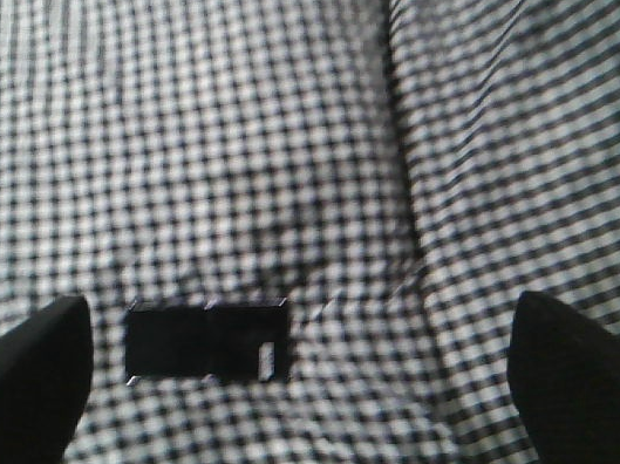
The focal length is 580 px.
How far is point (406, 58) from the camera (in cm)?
65.2
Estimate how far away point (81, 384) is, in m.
0.11
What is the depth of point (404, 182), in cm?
59.8
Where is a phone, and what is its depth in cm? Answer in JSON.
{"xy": [206, 342], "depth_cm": 56.5}
